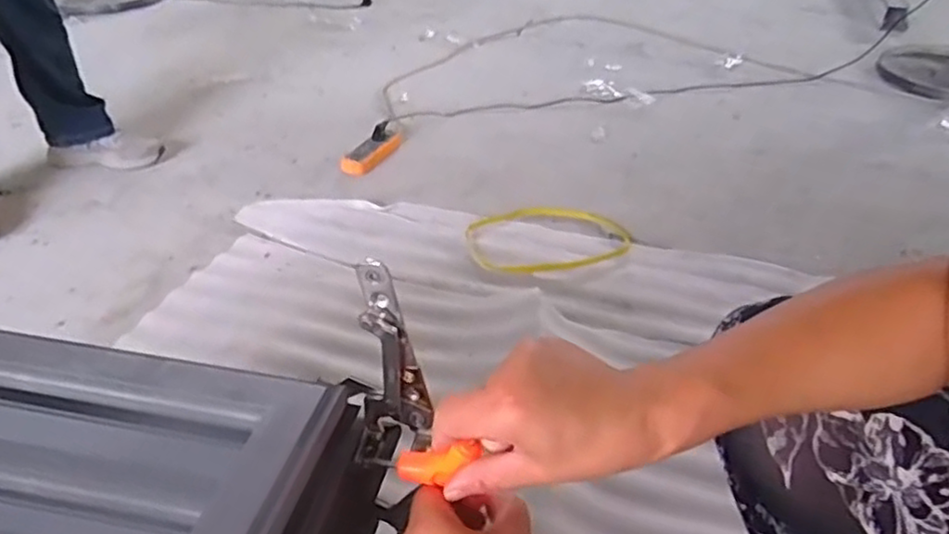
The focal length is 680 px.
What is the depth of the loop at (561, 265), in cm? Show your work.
Edge pixels: (468, 249), (628, 231)
Physical size ≈ 31.9 cm
Apparent size = √((628 - 468)² + (249 - 231)²) = 161 px
Distance from the camera = focal length · physical size / apparent size = 680 · 31.9 / 161 = 134.7 cm
